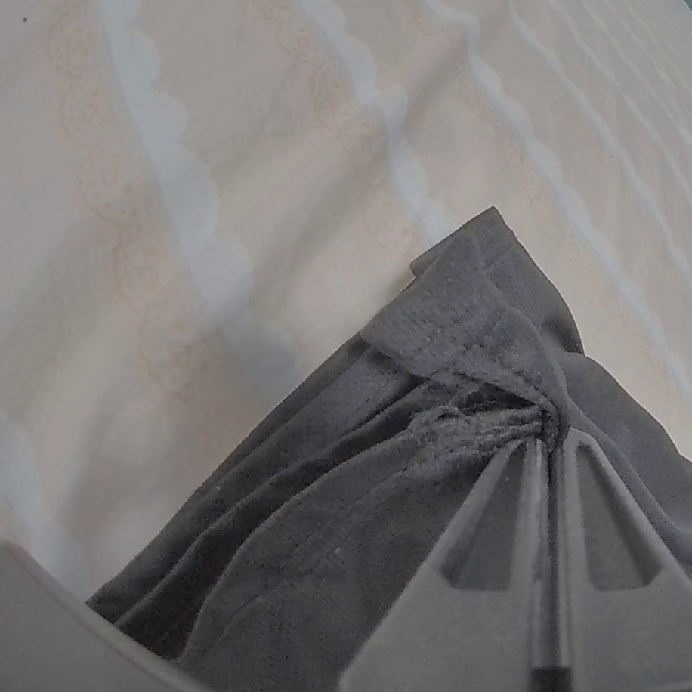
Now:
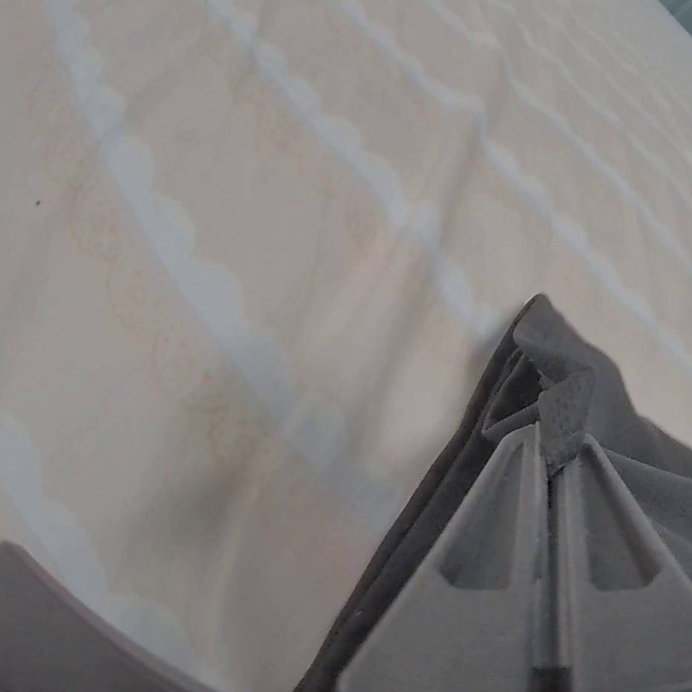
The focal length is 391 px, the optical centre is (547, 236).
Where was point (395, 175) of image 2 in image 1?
[371, 61]
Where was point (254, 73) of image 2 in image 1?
out of view
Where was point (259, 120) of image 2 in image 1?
out of view
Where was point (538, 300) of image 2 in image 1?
[490, 212]
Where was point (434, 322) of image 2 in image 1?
[377, 200]
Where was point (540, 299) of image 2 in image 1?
[492, 212]
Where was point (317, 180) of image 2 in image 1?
[291, 47]
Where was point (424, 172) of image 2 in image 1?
[401, 65]
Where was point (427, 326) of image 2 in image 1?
[369, 202]
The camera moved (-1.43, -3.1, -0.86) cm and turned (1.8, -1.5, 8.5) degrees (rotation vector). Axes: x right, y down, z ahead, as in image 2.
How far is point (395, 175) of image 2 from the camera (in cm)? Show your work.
Same point in image 1: (371, 61)
Lens distortion: too large to triangulate
Depth ≈ 15.8 cm
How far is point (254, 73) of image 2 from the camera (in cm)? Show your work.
Same point in image 1: out of view, so can't triangulate
Depth ≈ 13.7 cm
